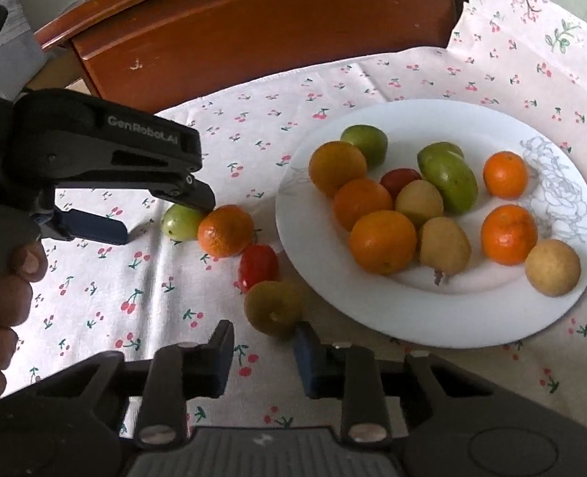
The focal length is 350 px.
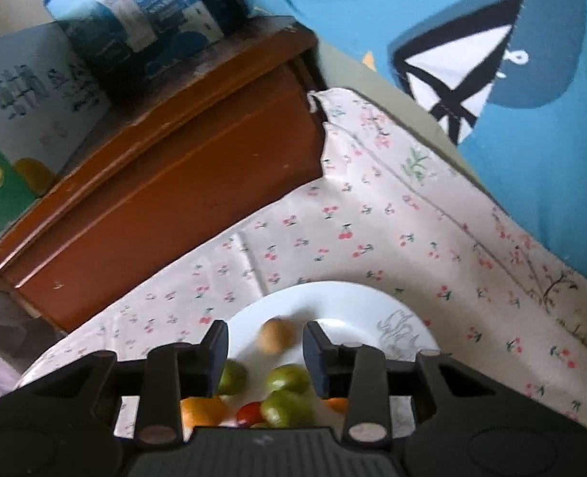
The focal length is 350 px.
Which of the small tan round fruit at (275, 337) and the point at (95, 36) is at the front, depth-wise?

the small tan round fruit at (275, 337)

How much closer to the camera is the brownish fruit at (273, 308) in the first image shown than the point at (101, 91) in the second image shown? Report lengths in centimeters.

34.9 centimeters

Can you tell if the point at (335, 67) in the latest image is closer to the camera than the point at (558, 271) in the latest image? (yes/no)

no

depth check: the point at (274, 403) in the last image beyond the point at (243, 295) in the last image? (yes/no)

no

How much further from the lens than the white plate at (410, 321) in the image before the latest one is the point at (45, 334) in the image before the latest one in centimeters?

about 5.3 centimeters

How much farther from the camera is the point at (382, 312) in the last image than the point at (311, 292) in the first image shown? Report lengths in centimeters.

5.5 centimeters

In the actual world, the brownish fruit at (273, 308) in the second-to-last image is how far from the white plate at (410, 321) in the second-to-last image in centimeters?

about 6.1 centimeters

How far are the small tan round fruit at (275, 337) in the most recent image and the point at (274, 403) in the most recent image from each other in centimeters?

about 5.8 centimeters

